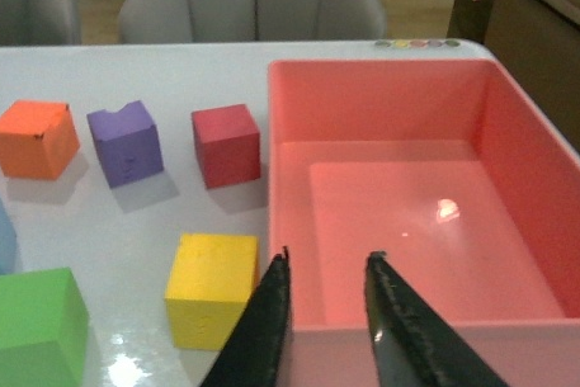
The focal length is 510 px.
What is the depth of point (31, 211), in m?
0.502
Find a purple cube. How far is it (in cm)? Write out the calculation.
Pixel: (126, 135)
Opposite edges: (118, 111), (138, 180)
Size in pixels = sqrt((138 - 118)^2 + (180 - 111)^2) = 72 px
True size ≈ 7.4 cm
Depth = focal length * true size / size in pixels = 510 * 7.4 / 72 = 52.4 cm
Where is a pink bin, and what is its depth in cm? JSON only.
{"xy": [427, 163], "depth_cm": 55.3}
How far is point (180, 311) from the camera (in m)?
0.347
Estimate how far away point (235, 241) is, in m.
0.378
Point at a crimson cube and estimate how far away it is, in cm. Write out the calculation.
Pixel: (227, 132)
Opposite edges: (222, 106), (234, 183)
Size in pixels = sqrt((234 - 222)^2 + (183 - 106)^2) = 78 px
True size ≈ 8.1 cm
Depth = focal length * true size / size in pixels = 510 * 8.1 / 78 = 53.0 cm
